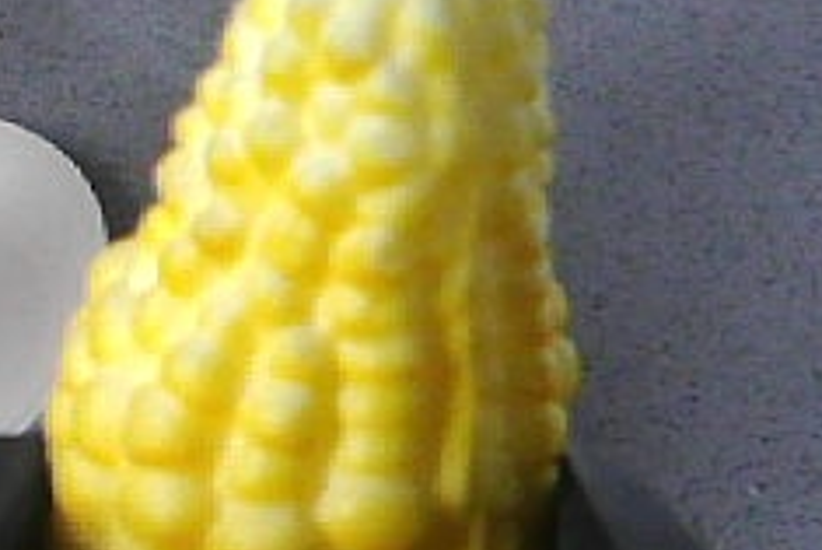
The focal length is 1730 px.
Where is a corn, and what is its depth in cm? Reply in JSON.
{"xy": [306, 422], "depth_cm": 9.8}
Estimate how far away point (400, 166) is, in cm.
9.7
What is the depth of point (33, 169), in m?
0.667
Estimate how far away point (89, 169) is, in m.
0.678
